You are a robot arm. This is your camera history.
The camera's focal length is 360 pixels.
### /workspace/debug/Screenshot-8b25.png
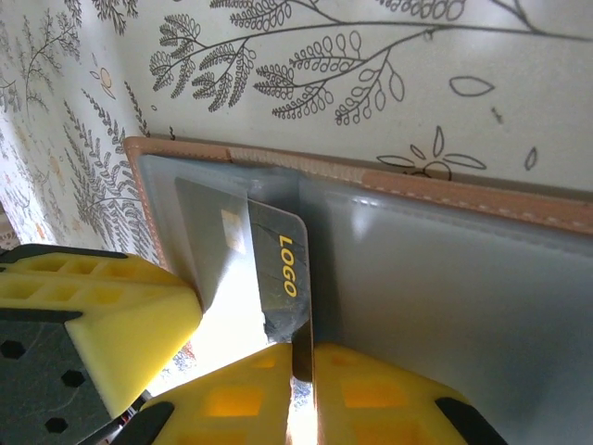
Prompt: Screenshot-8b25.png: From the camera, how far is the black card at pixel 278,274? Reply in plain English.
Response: Its depth is about 91 mm.

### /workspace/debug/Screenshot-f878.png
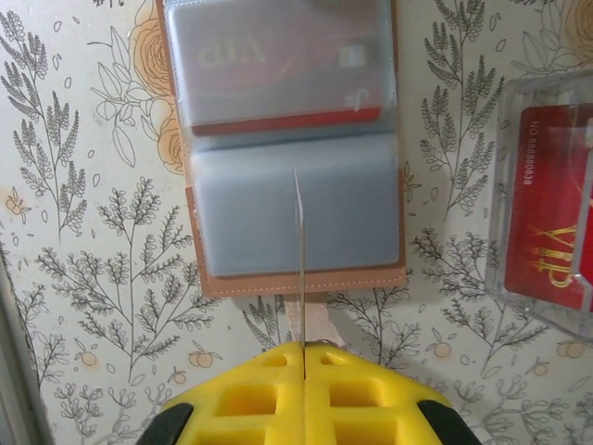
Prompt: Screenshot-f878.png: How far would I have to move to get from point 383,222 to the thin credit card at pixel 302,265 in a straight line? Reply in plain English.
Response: Roughly 44 mm in a straight line.

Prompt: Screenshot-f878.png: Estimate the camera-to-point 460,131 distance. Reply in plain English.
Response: Depth: 169 mm.

